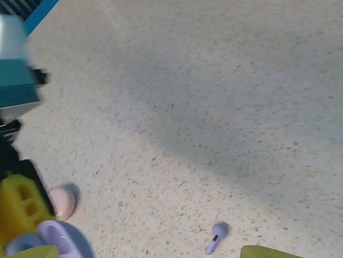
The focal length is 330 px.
Q1. Depth reading at the spot at pixel (187, 209)? Give it in millimeters. Just the number.
A1. 377

Q2. Say whether the case at (67, 257) sits closer to the lens than the spot at pixel (164, 154) does.
A2. Yes

Q3. Quick one: depth of the spot at pixel (142, 249)? Give it in millimeters. Just the number.
A3. 370

Q4. Let me know the depth of the spot at pixel (71, 126). Give it in millimeters. Just the number.
A4. 511

